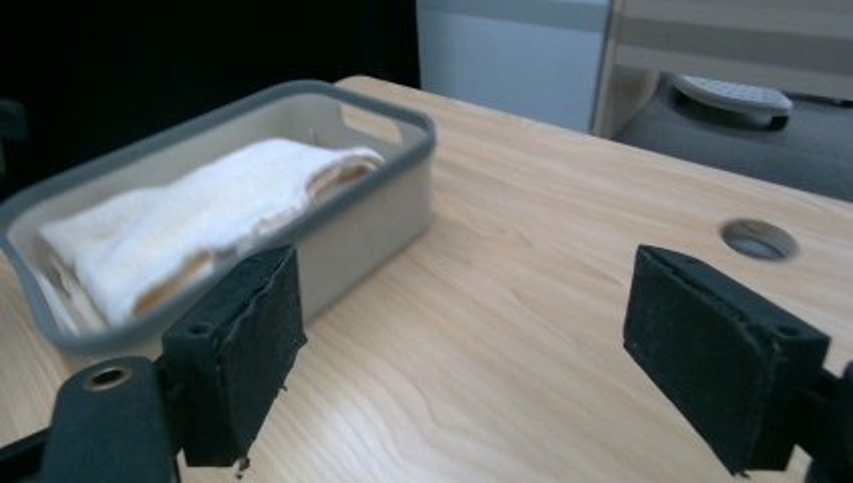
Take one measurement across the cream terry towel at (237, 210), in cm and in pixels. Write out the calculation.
Actual span: about 23.0 cm
Edges: (63, 283), (377, 153)
Apparent span = sqrt((377 - 63)^2 + (283 - 153)^2) = 340 px
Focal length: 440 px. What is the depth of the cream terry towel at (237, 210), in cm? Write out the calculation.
Distance from the camera = focal length * actual span / apparent span = 440 * 23.0 / 340 = 29.8 cm
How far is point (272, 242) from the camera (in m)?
0.241
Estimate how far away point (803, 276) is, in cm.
29.6
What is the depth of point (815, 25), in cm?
100.8
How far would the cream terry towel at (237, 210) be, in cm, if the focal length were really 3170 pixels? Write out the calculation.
Distance from the camera = focal length * actual span / apparent span = 3170 * 23.0 / 340 = 214.4 cm
